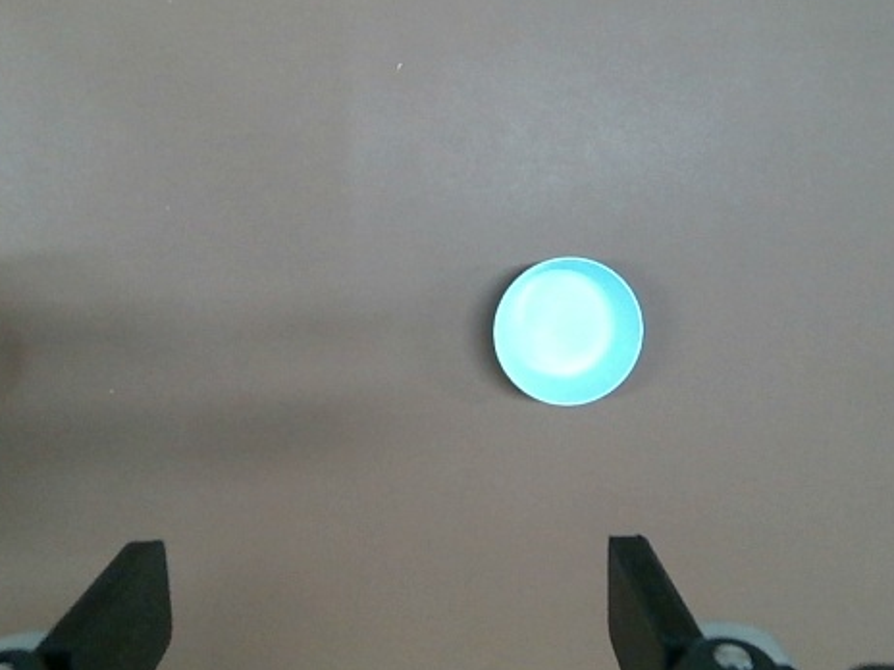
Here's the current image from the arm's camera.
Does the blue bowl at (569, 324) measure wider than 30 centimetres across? no
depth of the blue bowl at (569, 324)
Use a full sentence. The blue bowl at (569, 324) is at a depth of 63.6 centimetres.
